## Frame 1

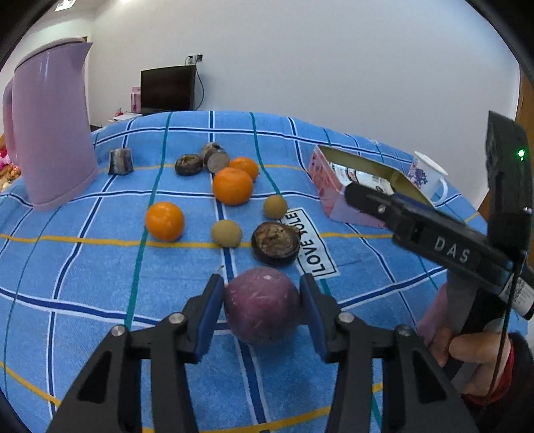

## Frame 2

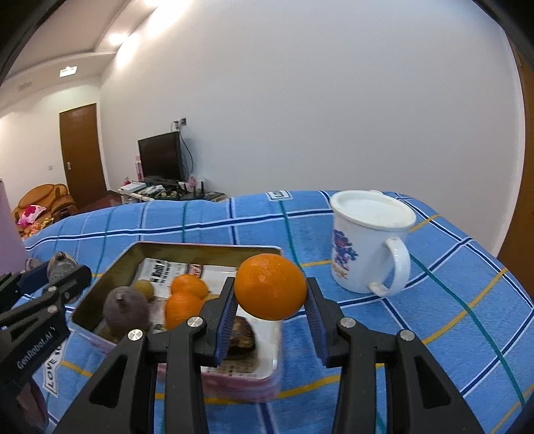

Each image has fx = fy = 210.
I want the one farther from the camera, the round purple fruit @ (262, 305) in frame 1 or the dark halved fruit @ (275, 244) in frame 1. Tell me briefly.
It's the dark halved fruit.
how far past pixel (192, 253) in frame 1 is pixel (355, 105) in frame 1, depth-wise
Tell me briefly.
Estimated 0.866 m.
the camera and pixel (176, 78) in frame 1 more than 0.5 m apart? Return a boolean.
true
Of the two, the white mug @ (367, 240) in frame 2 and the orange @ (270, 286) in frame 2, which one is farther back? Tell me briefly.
It would be the white mug.
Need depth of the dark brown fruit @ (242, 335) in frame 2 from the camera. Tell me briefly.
I'd estimate 0.147 m.
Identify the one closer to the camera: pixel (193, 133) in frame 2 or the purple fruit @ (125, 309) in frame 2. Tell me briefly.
The purple fruit @ (125, 309) in frame 2, I think.
